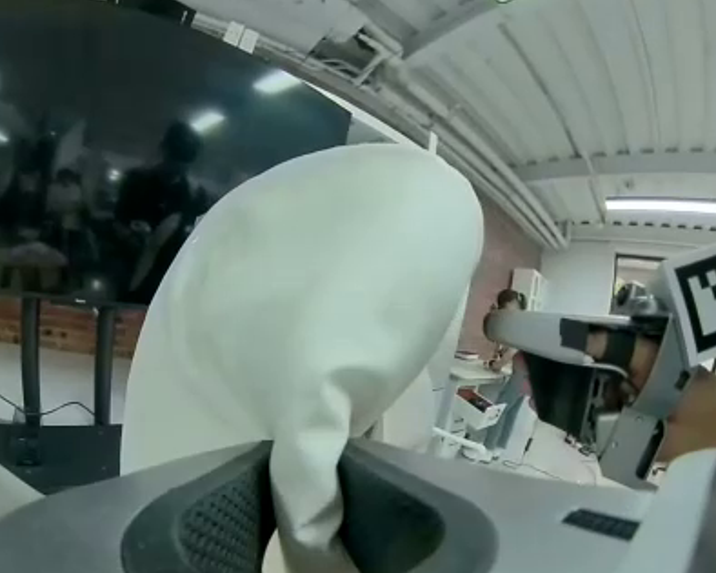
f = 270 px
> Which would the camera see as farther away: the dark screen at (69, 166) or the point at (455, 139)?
The point at (455, 139) is deeper.
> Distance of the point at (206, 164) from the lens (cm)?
That's 53.6 cm.
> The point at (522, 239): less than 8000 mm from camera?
yes
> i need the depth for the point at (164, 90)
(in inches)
About 17.2 in from the camera.
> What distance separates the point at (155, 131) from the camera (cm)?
I'd say 44.5 cm.
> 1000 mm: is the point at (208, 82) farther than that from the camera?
no
